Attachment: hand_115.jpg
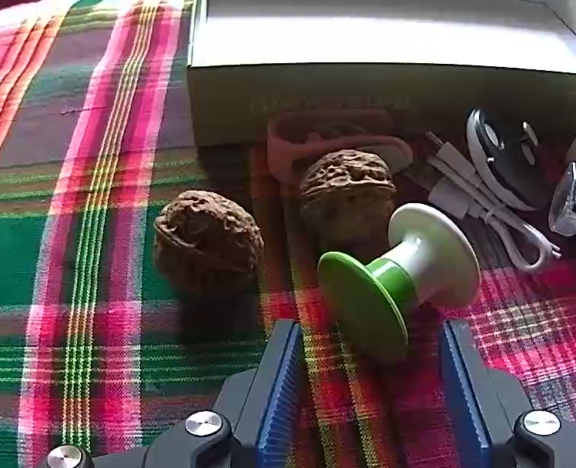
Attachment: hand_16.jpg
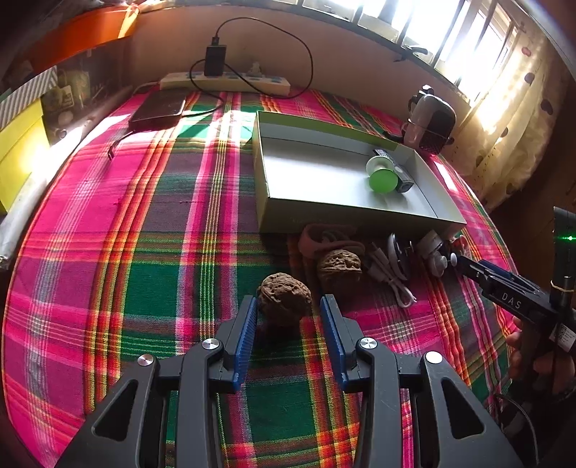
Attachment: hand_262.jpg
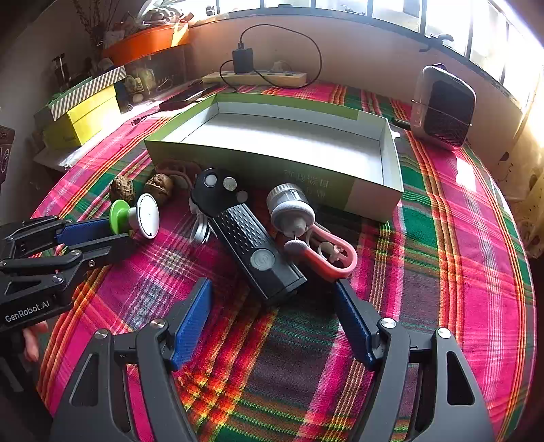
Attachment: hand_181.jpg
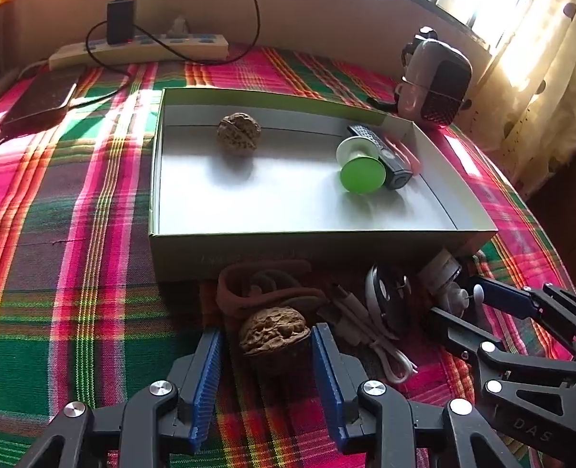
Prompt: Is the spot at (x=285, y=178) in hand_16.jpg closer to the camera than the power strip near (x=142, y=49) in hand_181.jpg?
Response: Yes

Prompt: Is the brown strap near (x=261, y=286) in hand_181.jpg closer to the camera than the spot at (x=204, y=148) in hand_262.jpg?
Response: Yes

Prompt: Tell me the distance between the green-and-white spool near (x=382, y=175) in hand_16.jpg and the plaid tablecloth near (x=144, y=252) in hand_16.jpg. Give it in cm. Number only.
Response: 23

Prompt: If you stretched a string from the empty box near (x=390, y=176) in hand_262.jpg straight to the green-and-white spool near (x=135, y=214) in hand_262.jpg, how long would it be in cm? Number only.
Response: 20

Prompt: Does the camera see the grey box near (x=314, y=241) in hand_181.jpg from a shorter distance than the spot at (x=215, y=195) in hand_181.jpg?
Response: Yes

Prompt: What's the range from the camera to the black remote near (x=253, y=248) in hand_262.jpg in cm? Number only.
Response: 11

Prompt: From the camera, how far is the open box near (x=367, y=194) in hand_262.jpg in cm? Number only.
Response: 14

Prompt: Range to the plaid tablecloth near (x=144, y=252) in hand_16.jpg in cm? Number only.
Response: 13

